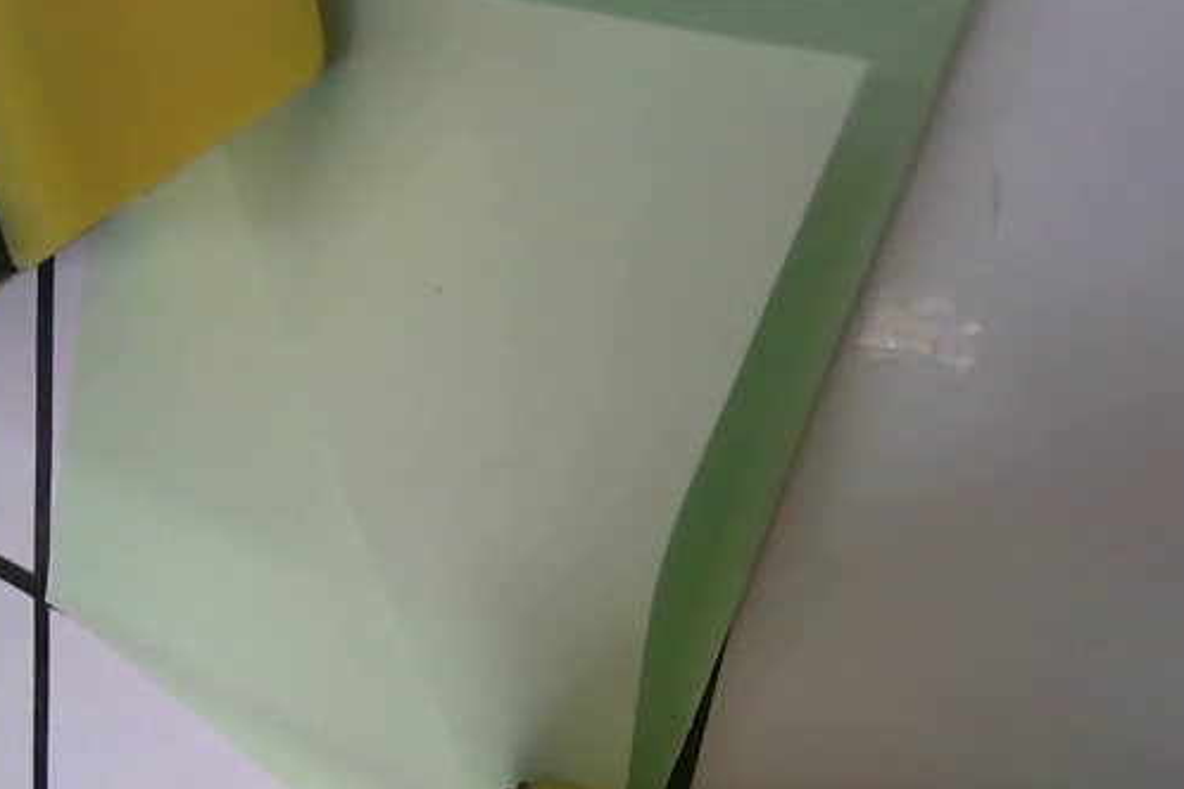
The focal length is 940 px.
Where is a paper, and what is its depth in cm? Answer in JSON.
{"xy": [412, 350], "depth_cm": 9.6}
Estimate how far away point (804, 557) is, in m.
0.078
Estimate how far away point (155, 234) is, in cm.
11.4
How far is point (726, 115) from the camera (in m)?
0.075
